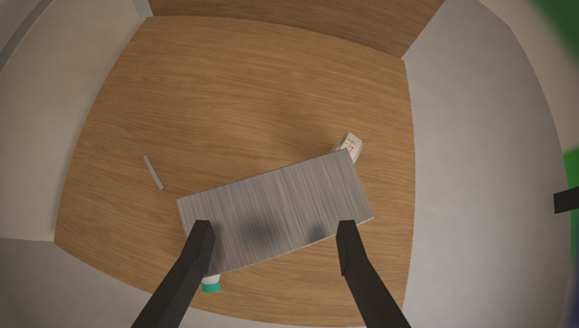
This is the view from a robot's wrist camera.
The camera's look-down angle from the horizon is 72 degrees.
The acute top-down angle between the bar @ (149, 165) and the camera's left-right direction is 51 degrees.
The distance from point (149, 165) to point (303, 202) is 34.1 cm.
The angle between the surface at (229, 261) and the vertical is 90 degrees.
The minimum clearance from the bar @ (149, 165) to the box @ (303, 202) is 12.4 cm.
